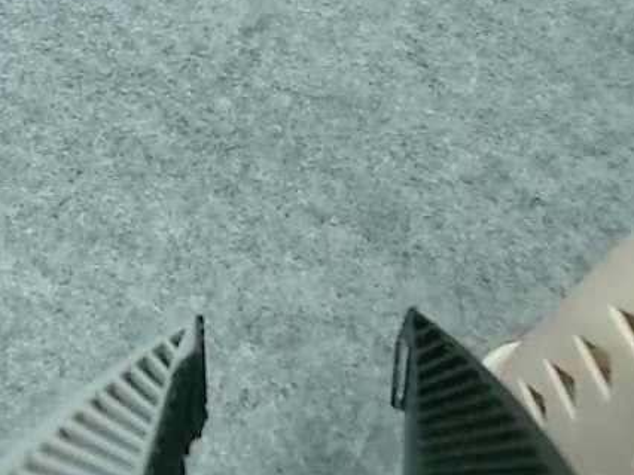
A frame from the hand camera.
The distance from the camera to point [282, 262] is 0.185 m.
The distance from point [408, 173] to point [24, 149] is 0.111 m.
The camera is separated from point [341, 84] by 0.212 m.
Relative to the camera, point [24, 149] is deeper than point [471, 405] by 0.088 m.
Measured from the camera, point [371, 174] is 0.201 m away.
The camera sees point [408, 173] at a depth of 0.203 m.
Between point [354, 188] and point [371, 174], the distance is 0.007 m.
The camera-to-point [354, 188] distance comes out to 0.198 m.
